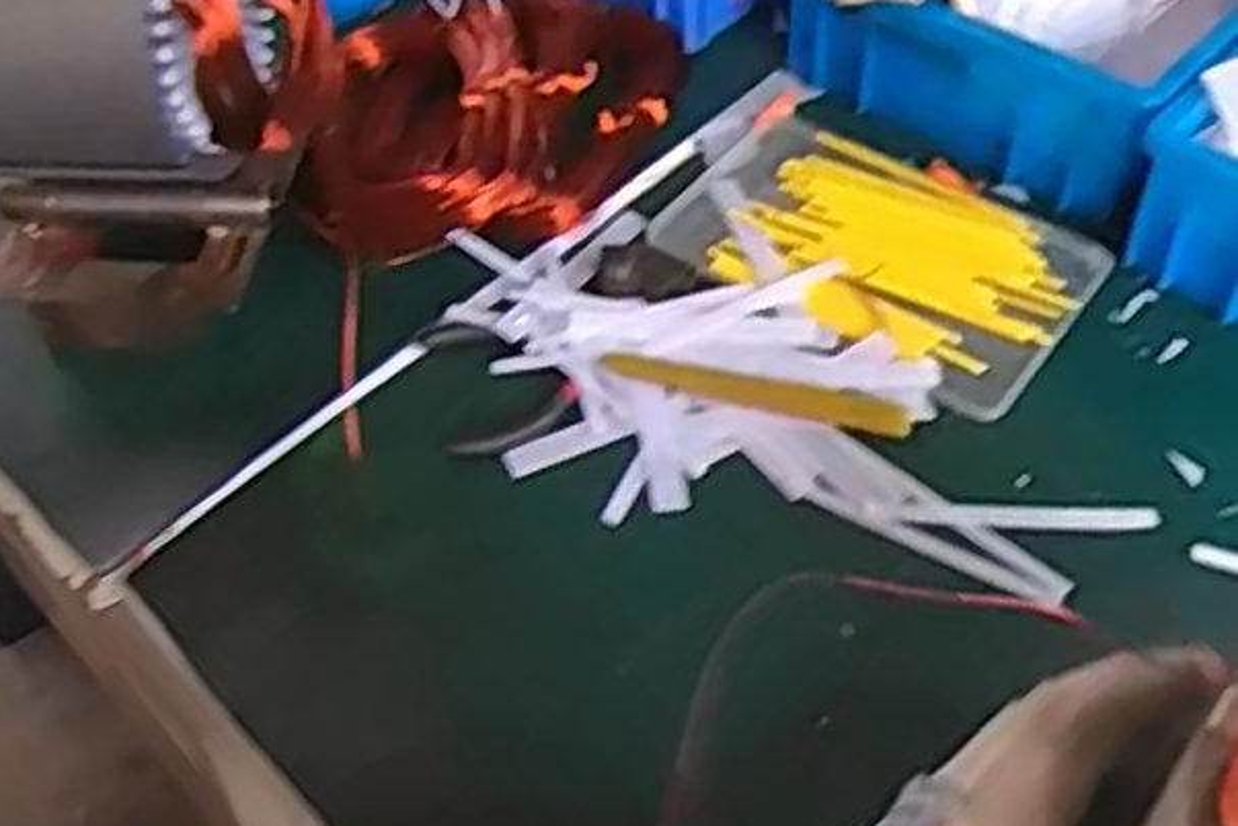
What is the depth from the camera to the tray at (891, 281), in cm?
64.1
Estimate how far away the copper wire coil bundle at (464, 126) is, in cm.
70.2
